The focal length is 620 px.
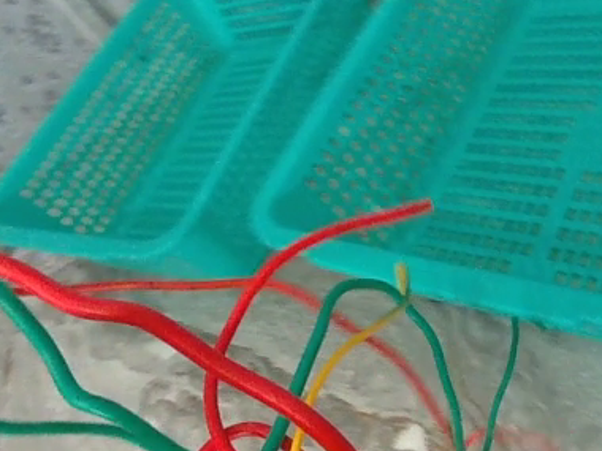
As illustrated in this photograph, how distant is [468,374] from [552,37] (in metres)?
0.28

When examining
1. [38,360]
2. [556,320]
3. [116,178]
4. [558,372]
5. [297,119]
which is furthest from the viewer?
[116,178]

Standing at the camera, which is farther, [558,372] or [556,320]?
[558,372]

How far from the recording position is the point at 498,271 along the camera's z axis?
0.37 m

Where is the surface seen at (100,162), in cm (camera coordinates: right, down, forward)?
(-18.6, -5.8, 61.0)

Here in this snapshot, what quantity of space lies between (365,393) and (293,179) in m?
0.14

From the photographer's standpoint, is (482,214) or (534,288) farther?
(482,214)

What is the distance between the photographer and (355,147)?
402mm

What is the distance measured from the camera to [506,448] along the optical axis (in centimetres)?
31.0

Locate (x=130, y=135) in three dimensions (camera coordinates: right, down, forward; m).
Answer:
(-0.164, -0.087, 0.633)

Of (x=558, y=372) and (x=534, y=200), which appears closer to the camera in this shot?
(x=558, y=372)

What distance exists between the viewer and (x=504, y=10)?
49.3 cm

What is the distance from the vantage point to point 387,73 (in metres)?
0.41

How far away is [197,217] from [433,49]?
0.21 m

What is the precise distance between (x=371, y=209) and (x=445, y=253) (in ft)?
0.19

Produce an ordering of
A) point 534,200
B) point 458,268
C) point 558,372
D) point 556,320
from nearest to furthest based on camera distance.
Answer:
point 556,320
point 458,268
point 558,372
point 534,200

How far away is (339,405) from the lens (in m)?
0.38

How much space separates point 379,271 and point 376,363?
4.54 inches

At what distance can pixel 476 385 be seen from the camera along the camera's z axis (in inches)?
13.36

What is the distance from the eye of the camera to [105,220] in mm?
610

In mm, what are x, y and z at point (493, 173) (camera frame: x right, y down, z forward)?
(134, -36, 421)

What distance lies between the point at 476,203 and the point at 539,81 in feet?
0.38

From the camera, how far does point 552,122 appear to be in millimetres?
422
